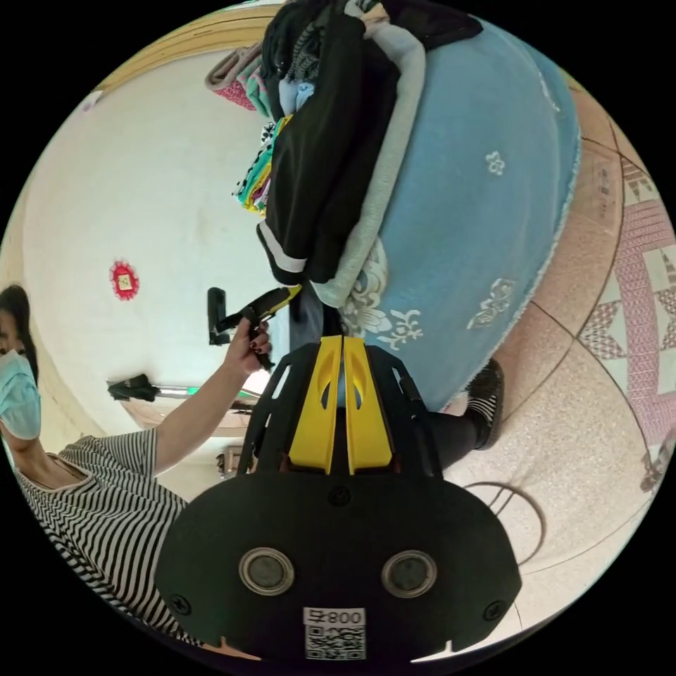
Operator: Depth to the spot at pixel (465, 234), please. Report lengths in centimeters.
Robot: 18.9 centimeters.
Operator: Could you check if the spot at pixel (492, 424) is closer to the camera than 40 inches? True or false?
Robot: True.
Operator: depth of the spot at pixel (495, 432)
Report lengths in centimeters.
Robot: 56.9 centimeters.
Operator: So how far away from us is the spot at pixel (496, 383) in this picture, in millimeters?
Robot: 595 millimeters.
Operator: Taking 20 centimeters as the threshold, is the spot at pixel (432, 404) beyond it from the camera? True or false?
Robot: True.
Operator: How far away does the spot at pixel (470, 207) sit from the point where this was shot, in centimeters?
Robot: 16.8 centimeters.
